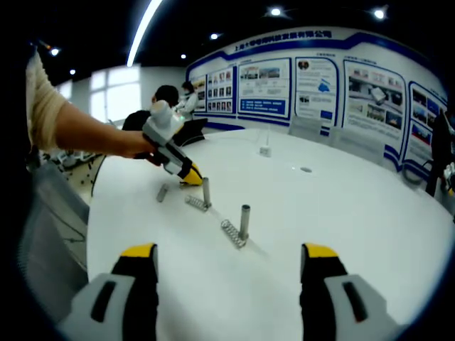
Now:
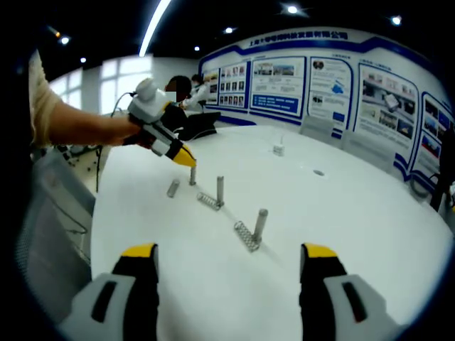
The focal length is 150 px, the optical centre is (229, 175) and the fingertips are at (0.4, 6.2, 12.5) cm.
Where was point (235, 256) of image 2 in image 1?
[223, 253]
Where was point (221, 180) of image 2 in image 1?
[206, 181]
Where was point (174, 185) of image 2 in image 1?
[163, 191]
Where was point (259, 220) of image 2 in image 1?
[243, 216]
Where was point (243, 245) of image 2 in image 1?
[230, 242]
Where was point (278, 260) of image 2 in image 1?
[266, 255]
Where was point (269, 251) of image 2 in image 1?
[256, 247]
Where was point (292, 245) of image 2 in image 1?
[280, 240]
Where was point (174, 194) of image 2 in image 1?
[163, 198]
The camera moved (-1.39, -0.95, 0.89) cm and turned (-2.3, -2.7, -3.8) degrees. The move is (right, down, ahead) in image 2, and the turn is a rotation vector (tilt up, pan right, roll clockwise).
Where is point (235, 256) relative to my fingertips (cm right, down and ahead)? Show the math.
In image 1: (223, 253)
Lens distortion: too large to triangulate
Estimated depth ≈ 17.7 cm
Right of the camera ≈ 0.8 cm
Down from the camera ≈ 10.7 cm
Offset = (right, down, depth) - fingertips = (0.8, 10.7, 17.7) - (0.4, 6.2, 12.5) = (0.4, 4.5, 5.2) cm
If I closed now, would that point be between the fingertips? no
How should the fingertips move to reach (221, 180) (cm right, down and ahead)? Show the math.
In image 1: (206, 181)
Lens distortion: small
Corrected for the turn = (206, 181) rotated by (2.3, 2.7, 3.8) degrees = (213, 174)
Disparity in x = 213 - 221 = -8 px, too small to triangulate
Estimated depth ≈ 24.7 cm
Right of the camera = (x - centre x) × depth / focal length = (221 - 229) × 24.7 / 150 = -1.3 cm
Down from the camera = (y - centre y) × depth / focal length = (180 - 175) × 24.7 / 150 = 0.8 cm
Offset = (right, down, depth) - fingertips = (-1.3, 0.8, 24.7) - (0.4, 6.2, 12.5) = (-1.7, -5.4, 12.2) cm
If I closed now, would that point be between the fingertips? no
